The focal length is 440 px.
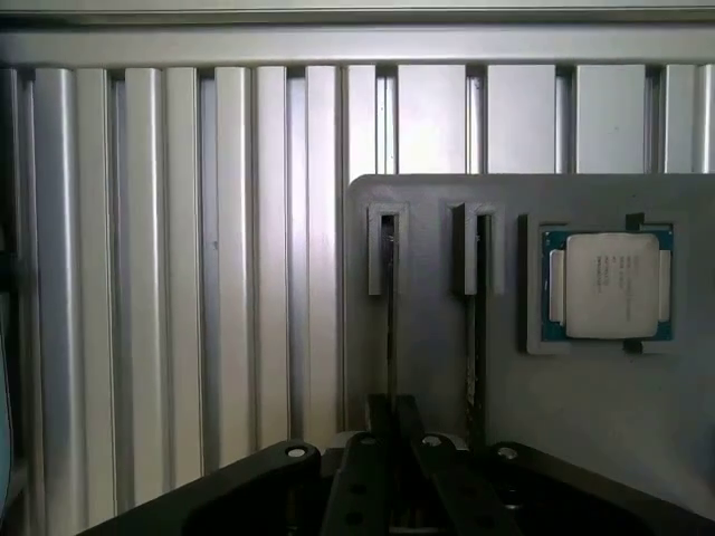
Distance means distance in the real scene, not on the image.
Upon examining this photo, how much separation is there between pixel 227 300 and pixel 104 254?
2.35 inches

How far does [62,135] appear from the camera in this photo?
0.195m

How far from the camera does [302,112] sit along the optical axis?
19.7cm

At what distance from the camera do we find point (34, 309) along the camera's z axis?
7.82 inches

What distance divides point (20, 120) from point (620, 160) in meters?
0.270

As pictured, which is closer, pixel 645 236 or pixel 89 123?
pixel 645 236

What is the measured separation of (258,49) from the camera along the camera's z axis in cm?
19.3

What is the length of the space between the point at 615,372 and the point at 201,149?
20.7cm

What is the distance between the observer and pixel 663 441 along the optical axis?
190 millimetres

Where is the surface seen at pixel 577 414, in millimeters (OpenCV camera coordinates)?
(96, 62, 189)

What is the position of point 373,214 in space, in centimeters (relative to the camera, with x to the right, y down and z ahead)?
(0.6, -2.2, 16.7)

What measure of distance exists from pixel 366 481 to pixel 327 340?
110mm

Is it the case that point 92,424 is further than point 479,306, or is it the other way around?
point 92,424

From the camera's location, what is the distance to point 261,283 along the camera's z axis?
197 mm

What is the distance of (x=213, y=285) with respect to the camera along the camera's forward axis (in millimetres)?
199

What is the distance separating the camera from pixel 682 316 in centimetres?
17.7

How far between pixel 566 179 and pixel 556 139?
0.87 inches

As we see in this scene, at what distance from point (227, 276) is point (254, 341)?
0.032 metres

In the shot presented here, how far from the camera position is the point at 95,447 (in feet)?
0.649

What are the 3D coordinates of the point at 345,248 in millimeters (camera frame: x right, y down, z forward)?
(-5, -11, 192)
